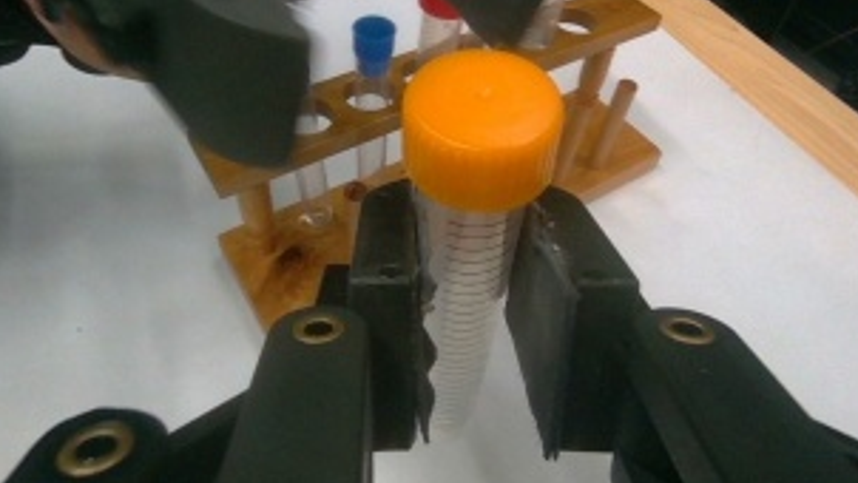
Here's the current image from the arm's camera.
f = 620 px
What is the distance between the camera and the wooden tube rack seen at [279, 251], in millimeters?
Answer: 291mm
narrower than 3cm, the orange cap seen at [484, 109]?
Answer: Yep
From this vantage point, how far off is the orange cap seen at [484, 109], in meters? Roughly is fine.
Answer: 0.06m
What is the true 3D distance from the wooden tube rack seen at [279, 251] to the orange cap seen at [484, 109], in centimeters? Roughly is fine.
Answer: 24cm
